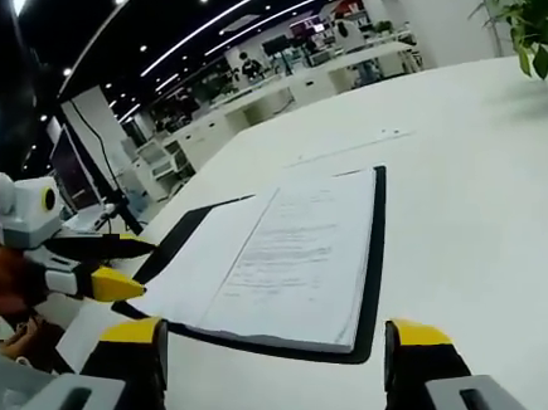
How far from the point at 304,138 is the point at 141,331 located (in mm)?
673

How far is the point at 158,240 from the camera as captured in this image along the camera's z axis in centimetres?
60.5

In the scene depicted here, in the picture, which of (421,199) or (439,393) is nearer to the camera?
(439,393)

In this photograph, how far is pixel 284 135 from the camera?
853 millimetres

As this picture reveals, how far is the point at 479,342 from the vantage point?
0.457ft

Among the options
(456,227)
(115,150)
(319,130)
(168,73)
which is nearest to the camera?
(456,227)

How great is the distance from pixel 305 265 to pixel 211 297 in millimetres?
131

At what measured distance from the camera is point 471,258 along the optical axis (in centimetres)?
20.3

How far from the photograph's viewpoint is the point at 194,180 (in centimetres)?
90.3

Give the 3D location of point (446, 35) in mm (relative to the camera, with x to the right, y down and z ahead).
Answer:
(1688, -1664, 1799)

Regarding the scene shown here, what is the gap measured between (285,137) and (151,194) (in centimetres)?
331.3

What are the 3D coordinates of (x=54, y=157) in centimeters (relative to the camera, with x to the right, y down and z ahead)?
(-69.6, -15.4, 62.6)

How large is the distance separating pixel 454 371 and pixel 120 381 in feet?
0.442

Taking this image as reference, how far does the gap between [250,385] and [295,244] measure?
0.186m

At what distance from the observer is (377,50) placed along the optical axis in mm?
2272

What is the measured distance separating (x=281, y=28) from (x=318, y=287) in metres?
6.598

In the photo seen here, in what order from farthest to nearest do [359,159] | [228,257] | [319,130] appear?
[319,130], [359,159], [228,257]

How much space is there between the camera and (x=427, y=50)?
2073 mm

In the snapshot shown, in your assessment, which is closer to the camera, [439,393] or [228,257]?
[439,393]

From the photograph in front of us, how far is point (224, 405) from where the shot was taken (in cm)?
19.5

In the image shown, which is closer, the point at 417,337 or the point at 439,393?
the point at 439,393

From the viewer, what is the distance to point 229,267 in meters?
0.365

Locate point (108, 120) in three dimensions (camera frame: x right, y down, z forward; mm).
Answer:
(-2998, -1566, 4010)
